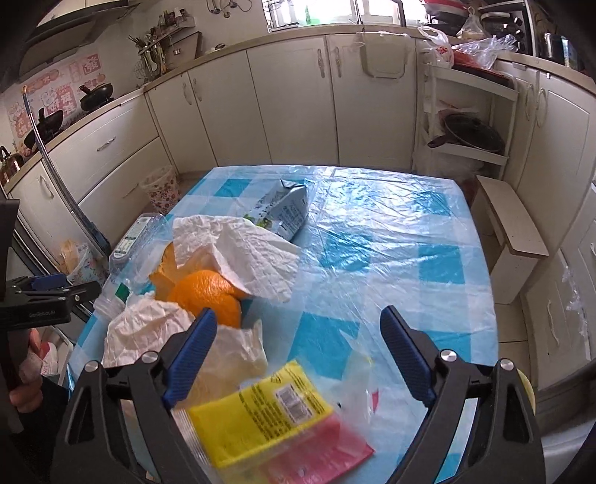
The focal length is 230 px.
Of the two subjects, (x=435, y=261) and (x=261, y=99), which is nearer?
(x=435, y=261)

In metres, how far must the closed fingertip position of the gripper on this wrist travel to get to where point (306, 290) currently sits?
0.10

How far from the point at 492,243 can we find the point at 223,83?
1.41 metres

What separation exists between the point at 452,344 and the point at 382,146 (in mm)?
992

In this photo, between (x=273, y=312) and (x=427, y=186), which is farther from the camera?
(x=427, y=186)

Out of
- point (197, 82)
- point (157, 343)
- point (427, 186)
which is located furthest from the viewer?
point (197, 82)

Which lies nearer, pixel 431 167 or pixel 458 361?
pixel 458 361

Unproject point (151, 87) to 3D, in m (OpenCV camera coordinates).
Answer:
(-0.880, -0.973, 0.897)

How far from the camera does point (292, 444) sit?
0.373ft

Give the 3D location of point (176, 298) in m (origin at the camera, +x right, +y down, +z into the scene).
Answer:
(-0.110, 0.044, 0.181)

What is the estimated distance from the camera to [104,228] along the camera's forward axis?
0.88 m

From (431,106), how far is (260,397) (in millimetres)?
928

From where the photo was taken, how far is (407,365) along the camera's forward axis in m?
0.08

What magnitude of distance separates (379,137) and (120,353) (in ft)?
3.63

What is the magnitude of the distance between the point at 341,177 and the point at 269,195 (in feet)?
0.45

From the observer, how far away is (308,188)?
36.0cm

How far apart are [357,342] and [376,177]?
0.899 ft

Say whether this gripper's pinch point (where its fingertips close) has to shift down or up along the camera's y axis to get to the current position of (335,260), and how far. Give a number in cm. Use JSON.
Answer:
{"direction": "up", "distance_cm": 2.4}

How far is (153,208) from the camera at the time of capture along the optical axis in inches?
47.99

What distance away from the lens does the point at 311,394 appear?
136 mm

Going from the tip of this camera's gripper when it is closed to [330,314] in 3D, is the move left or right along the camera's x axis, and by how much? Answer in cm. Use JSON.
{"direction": "right", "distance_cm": 2.9}

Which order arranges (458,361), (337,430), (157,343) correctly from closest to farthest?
(458,361) → (337,430) → (157,343)

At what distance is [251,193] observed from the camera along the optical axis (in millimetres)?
384

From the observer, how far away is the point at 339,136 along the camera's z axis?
0.97m

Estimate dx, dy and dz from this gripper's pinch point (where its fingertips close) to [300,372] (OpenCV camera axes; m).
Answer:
(0.000, 0.053, 0.020)

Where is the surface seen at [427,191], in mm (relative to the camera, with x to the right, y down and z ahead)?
(198, -89, 305)

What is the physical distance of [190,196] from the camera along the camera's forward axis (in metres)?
0.43
